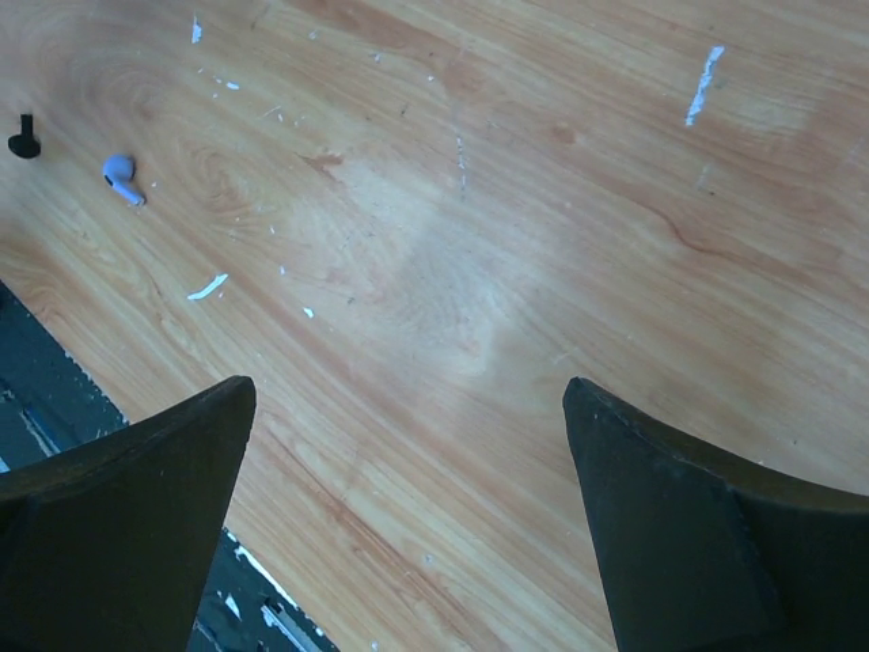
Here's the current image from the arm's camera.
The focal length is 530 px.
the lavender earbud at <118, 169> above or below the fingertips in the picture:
Above
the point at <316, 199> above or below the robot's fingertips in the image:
Above
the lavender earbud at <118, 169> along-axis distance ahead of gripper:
182 mm
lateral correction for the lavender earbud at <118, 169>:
Left
